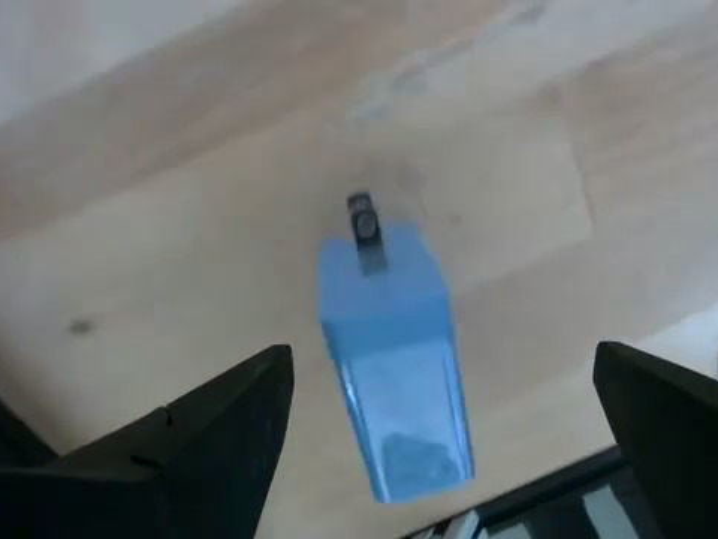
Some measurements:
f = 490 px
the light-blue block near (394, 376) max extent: 9 cm.
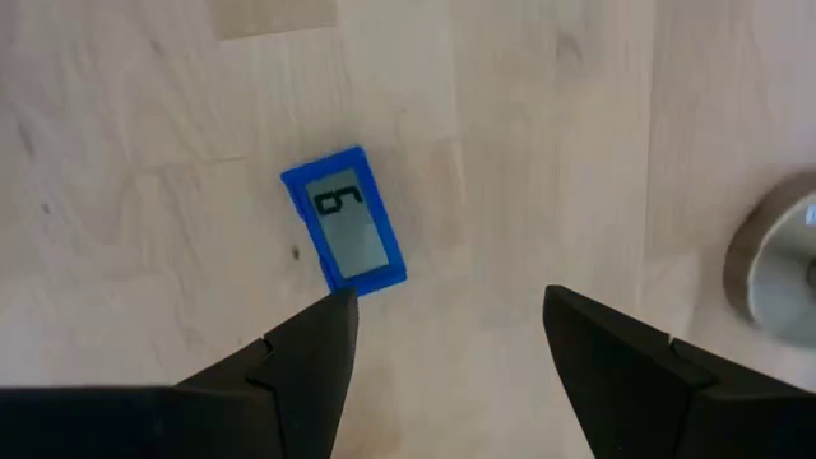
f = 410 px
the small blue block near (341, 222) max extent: 6 cm.
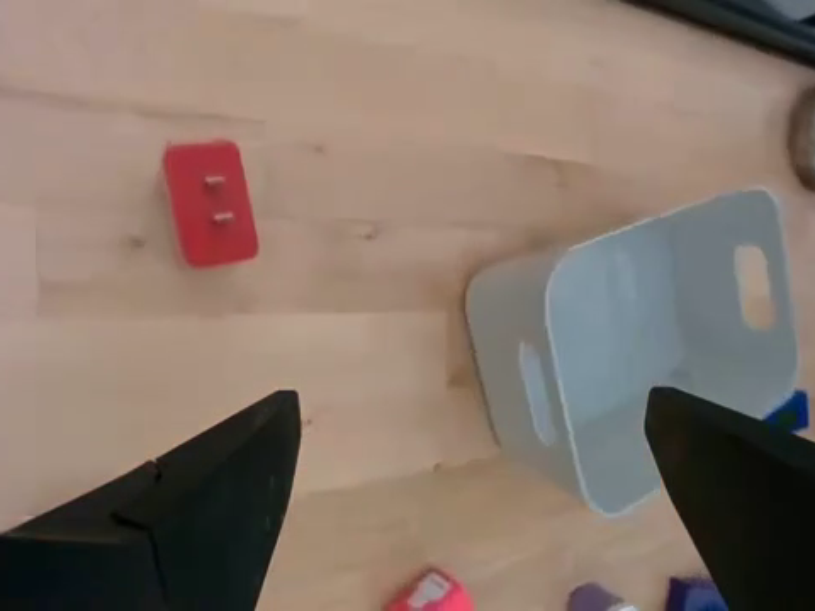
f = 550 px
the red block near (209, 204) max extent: 4 cm.
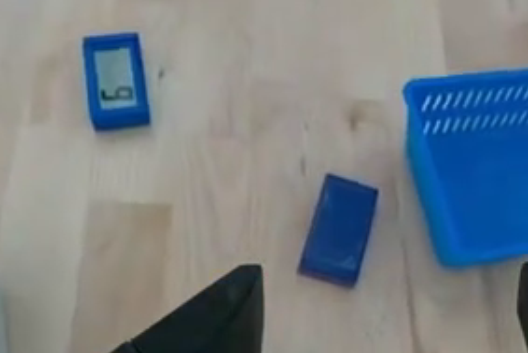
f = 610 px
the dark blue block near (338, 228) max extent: 6 cm.
